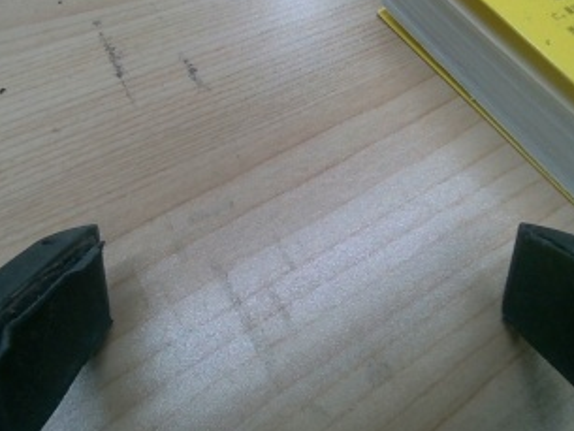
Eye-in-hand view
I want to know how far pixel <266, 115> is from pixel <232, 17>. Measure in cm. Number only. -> 4.5
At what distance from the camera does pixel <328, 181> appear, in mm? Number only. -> 114
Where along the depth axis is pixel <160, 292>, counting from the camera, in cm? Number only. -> 9.8
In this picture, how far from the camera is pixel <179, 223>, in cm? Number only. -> 10.6
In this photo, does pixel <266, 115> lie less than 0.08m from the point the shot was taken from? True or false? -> false
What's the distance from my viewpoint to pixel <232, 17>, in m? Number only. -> 0.142
